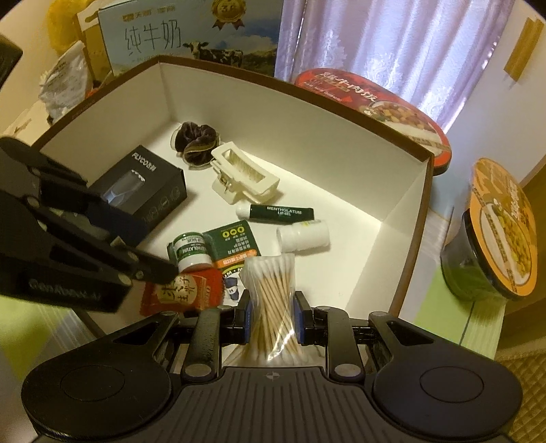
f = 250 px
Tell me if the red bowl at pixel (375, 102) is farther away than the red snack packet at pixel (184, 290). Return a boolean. true
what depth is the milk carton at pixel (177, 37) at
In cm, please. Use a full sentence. The estimated depth of the milk carton at pixel (177, 37) from the camera is 26.5 cm.
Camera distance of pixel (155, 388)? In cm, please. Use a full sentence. The camera sees pixel (155, 388) at a depth of 4.6 cm.
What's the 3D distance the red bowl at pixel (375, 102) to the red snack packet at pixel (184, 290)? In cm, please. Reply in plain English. Straight-line distance, the red bowl at pixel (375, 102) to the red snack packet at pixel (184, 290): 28.4 cm.
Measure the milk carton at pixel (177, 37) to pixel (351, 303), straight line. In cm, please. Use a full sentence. The milk carton at pixel (177, 37) and pixel (351, 303) are 40.5 cm apart.
